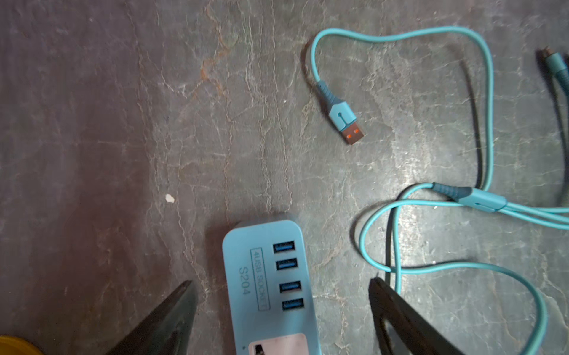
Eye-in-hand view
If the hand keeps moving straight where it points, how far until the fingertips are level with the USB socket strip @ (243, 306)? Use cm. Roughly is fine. 1 cm.
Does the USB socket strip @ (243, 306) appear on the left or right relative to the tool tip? Left.
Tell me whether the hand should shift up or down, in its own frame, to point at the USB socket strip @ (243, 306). Down.
